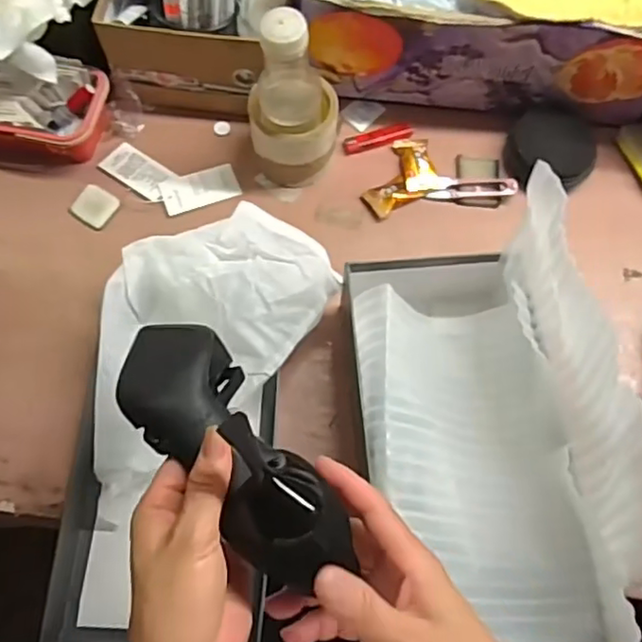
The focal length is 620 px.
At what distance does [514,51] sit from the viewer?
600mm

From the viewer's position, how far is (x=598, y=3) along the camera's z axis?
1.852ft

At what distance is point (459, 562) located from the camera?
45.3 cm

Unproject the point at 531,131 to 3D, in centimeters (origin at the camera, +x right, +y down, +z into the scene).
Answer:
(21.6, -19.5, 63.0)

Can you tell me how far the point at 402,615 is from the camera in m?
0.31

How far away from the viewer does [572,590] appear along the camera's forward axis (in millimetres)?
451

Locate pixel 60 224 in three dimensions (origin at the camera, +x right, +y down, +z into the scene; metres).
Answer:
(-0.266, -0.100, 0.632)

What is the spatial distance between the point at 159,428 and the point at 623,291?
0.49 metres

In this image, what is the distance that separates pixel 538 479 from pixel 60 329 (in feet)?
1.48

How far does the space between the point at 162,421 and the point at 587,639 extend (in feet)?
1.05

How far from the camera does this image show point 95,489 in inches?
20.98

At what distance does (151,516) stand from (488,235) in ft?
1.49

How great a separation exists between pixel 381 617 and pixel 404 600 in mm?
22

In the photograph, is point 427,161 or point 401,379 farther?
point 427,161

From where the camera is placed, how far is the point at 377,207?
2.112 feet

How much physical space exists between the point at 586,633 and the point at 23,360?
51.8 cm

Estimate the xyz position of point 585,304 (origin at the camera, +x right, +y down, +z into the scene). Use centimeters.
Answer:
(17.0, -1.1, 40.0)

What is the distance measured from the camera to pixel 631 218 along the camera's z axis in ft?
2.15

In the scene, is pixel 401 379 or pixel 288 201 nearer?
pixel 401 379

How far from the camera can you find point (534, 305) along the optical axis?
1.679 feet

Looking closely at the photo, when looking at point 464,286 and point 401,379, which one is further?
point 464,286
